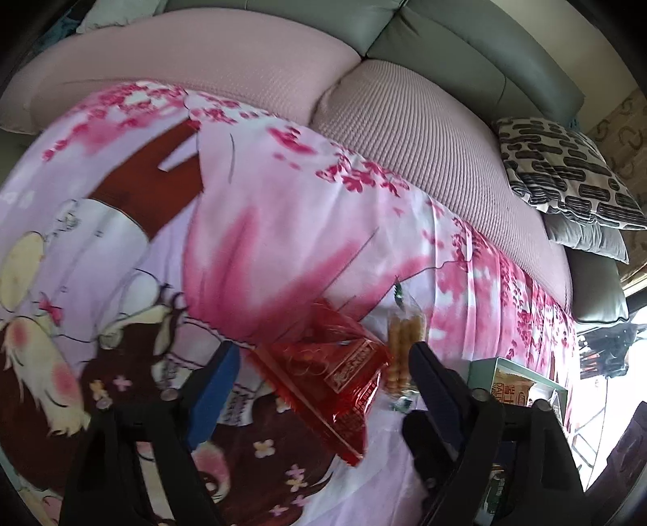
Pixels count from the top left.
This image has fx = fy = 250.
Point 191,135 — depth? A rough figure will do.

Close to 16 centimetres.

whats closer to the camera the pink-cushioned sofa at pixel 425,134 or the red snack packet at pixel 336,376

The red snack packet.

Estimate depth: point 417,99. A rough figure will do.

I'd say 37 centimetres.

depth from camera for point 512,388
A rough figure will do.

Roughly 15 centimetres.

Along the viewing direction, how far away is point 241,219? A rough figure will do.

16 centimetres from the camera.

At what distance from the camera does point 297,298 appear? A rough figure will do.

It's about 16 centimetres away.

